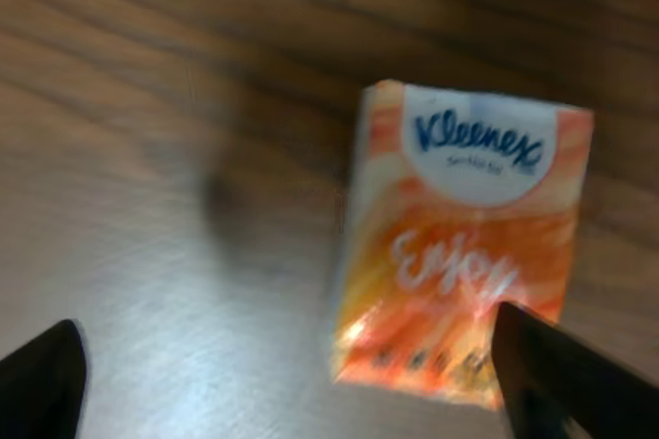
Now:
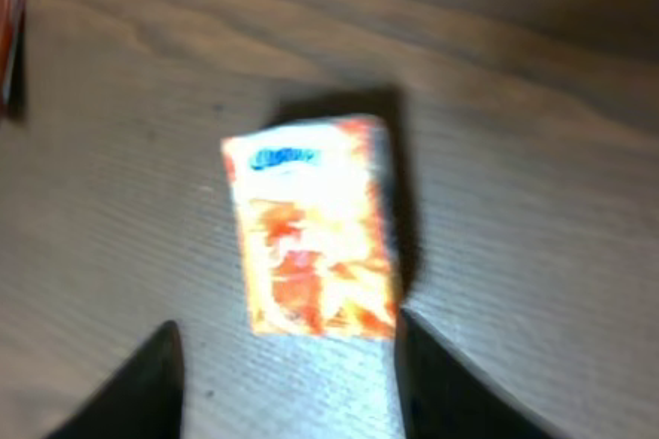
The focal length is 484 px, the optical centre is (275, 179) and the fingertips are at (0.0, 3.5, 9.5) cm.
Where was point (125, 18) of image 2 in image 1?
[115, 127]
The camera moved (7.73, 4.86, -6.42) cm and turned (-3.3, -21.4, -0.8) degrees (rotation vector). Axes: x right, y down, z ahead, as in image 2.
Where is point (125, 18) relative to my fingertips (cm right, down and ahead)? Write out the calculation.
Match in image 1: (115, 127)
Lens distortion: small
Without the rotation = (115, 127) rotated by (3.3, 21.4, 0.8) degrees = (302, 101)
Shift in x = 302 - 125 = 177 px
Pixels from centre = 302 - 275 = 27 px
Depth = (focal length * move right - pixels from centre * move ahead) / shift = (484 * 7.73 - 27 * (-6.42)) / 177 = (3741.32 - (-173.34)) / 177 = 3914.66 / 177 = 22.1 cm
Right of the camera = (x - centre x) * depth / focal length = (125 - 275) * 22.1 / 484 = -6.8 cm
Down from the camera = (y - centre y) * depth / focal length = (18 - 179) * 22.1 / 484 = -7.4 cm
Offset = (right, down, depth) - fingertips = (-6.8, -7.4, 22.1) - (0.0, 3.5, 9.5) = (-6.8, -10.9, 12.6) cm
Between the fingers? no
